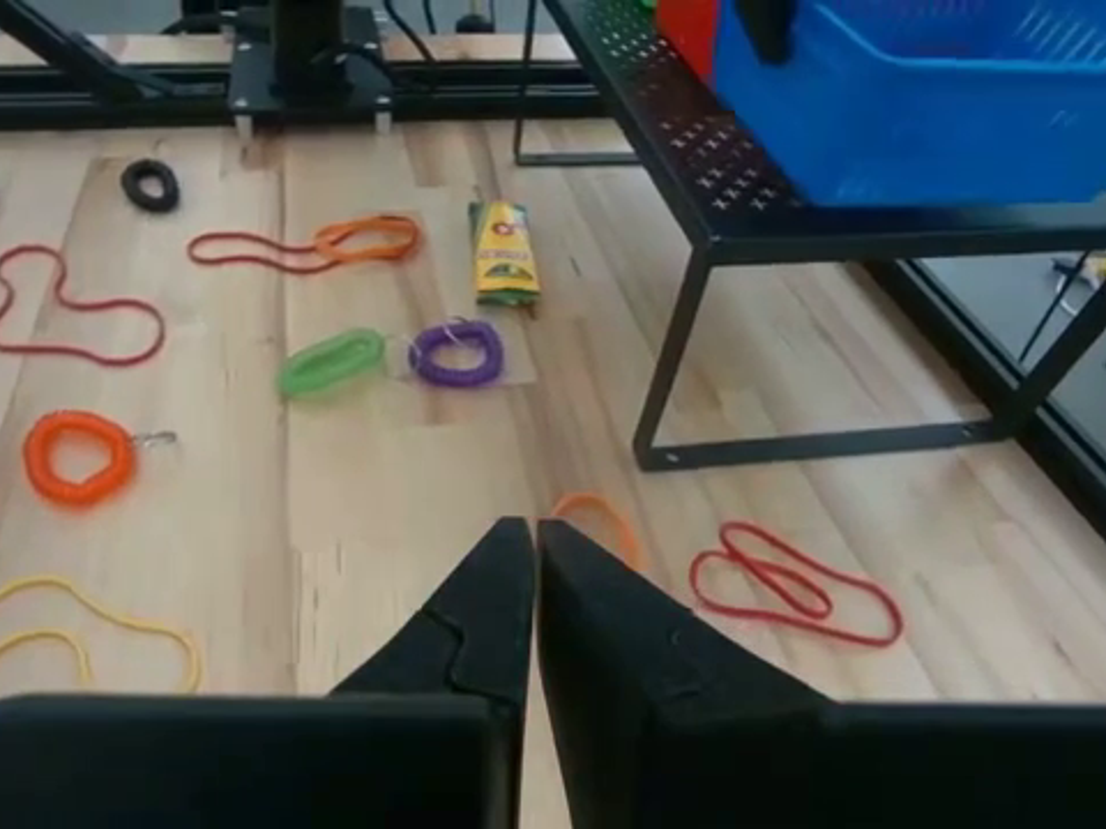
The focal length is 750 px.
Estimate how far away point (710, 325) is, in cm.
45.3
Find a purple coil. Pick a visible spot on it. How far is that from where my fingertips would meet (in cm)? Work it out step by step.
Where the fingertips would meet: at (544, 547), depth: about 10.9 cm
Purple coil: at (468, 332), depth: about 42.6 cm
Ahead = object depth - fingertip depth = 42.6 - 10.9 = 31.7 cm
Right of the fingertips: about -1.2 cm
Down from the fingertips: about -6.8 cm
Straight-line distance = sqrt(ahead^2 + right^2 + down^2) = sqrt(31.7^2 + (-1.2)^2 + (-6.8)^2) = 32.4 cm
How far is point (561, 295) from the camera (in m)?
0.46
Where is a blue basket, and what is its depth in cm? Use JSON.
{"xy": [941, 102], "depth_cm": 23.6}
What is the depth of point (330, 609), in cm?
30.9
